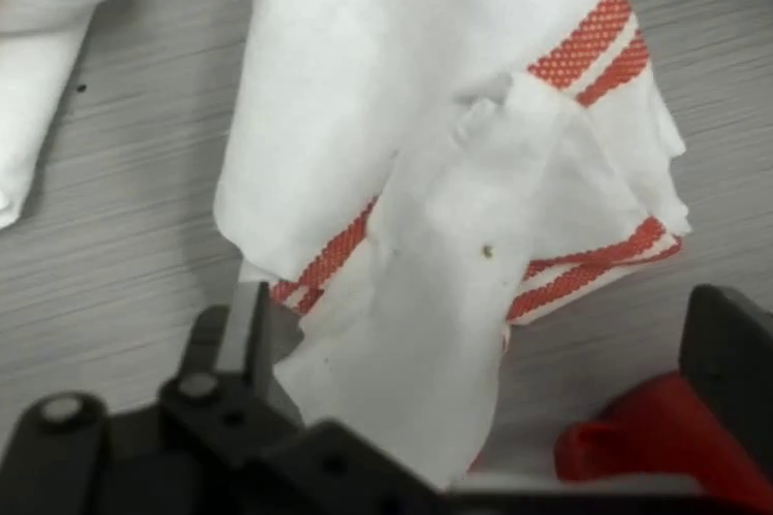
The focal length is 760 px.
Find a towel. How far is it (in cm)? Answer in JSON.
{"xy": [448, 189], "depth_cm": 16.6}
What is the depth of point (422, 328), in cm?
17.8
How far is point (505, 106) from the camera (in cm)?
15.9
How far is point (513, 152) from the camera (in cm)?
16.2
